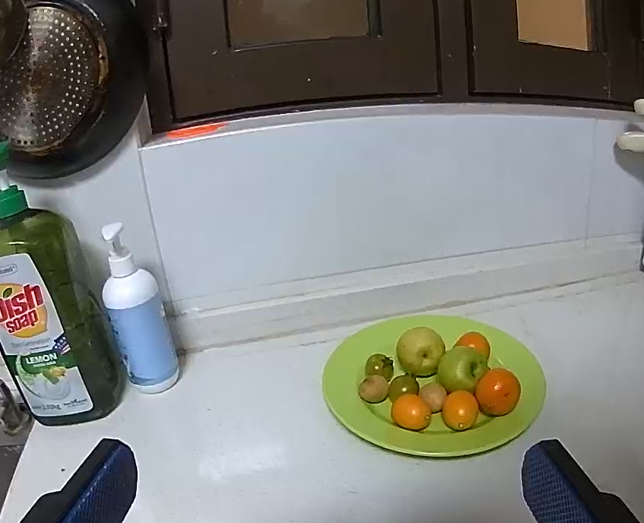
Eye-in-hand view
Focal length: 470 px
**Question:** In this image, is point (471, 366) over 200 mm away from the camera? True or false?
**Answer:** true

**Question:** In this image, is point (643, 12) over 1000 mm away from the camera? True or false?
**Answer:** false

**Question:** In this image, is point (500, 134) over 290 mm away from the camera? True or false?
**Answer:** true

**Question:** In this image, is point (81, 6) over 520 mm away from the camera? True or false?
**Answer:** false

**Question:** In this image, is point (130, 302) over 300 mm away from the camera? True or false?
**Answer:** true

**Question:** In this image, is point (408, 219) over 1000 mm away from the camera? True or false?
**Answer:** false

